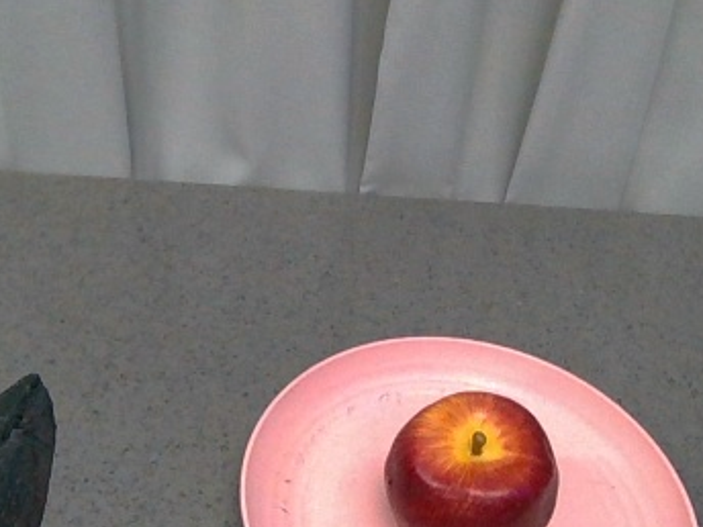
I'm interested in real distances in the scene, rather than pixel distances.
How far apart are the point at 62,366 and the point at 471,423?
265 mm

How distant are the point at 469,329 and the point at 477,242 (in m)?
0.116

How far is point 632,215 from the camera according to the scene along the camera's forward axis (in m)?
0.727

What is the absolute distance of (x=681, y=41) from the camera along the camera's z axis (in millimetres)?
646

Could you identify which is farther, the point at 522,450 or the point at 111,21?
the point at 111,21

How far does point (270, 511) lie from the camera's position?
411 mm

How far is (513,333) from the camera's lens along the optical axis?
57.0cm

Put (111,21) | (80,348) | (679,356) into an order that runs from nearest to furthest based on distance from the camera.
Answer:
(80,348), (679,356), (111,21)

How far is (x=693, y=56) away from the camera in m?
0.651

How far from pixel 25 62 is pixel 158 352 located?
0.289m

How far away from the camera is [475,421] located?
0.387 metres

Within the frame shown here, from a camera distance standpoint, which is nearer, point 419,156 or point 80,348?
point 80,348

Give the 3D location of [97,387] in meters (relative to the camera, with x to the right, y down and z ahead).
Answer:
(-0.156, 0.076, 0.492)

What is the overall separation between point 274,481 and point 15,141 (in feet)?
1.385

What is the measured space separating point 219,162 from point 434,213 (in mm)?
190

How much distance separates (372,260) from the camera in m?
0.632

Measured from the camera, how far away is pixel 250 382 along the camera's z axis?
19.96 inches

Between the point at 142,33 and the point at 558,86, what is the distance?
334mm

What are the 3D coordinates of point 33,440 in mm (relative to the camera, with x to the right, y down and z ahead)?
(-36, 20, 90)

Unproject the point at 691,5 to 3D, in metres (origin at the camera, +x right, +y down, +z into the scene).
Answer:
(0.259, -0.197, 0.630)

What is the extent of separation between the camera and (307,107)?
0.667 metres

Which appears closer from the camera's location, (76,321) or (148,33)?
(76,321)

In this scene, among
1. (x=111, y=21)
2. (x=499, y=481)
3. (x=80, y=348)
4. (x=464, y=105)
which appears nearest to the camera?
(x=499, y=481)
